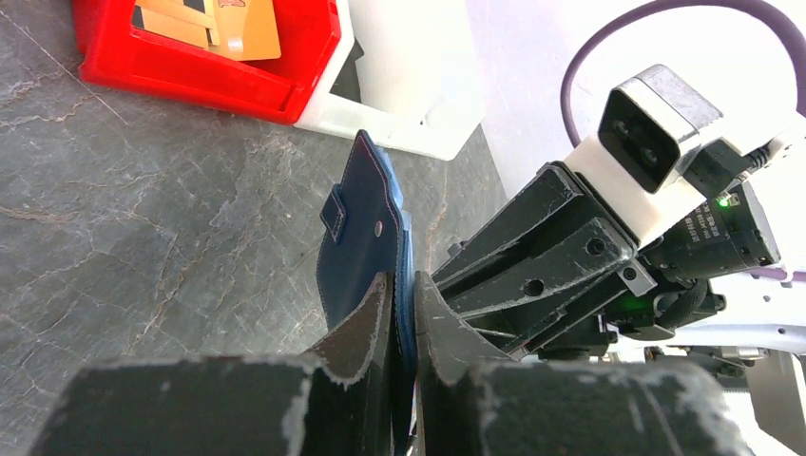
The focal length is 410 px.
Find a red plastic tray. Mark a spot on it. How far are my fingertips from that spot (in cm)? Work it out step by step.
Where the fingertips would meet: at (404, 280), depth ≈ 14.9 cm
Red plastic tray: at (138, 62), depth ≈ 18.4 cm
Forward = object depth − fingertip depth = 18.4 − 14.9 = 3.5 cm
Right of the fingertips ≈ -12.0 cm
Down from the fingertips ≈ -9.4 cm
Total distance = √(forward² + right² + down²) = √(3.5² + (-12.0)² + (-9.4)²) = 15.6 cm
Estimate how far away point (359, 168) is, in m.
0.162
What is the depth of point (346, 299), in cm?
16.8
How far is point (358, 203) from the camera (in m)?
0.162
